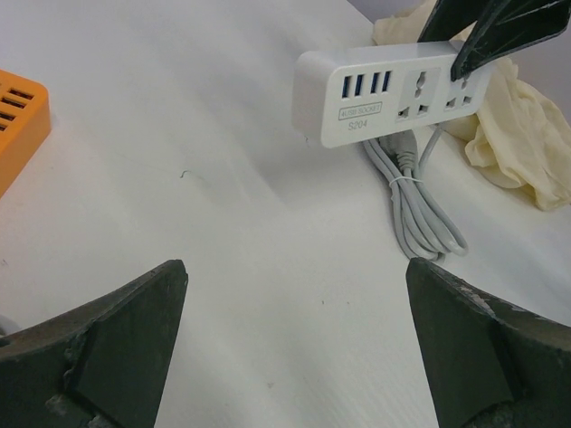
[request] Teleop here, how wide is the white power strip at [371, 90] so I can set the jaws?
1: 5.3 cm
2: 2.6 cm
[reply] 1: 5.3 cm
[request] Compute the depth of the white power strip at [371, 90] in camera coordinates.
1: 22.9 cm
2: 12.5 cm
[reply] 1: 22.9 cm
